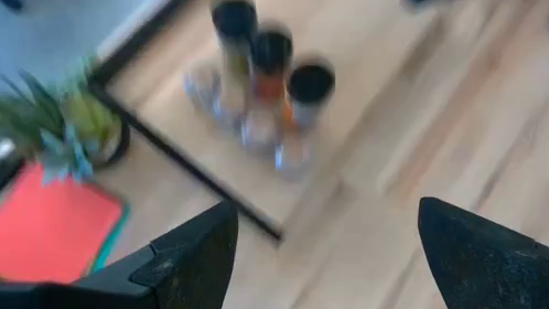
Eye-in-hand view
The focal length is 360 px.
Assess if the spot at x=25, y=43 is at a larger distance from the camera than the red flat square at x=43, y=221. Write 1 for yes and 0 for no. 1
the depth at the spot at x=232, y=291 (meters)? 0.435 m
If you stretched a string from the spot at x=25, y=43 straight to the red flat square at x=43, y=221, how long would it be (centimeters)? 119.7 cm
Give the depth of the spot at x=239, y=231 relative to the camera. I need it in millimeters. 451 mm
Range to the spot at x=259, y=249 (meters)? 0.446 m
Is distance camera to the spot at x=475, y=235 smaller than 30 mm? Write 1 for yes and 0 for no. 0
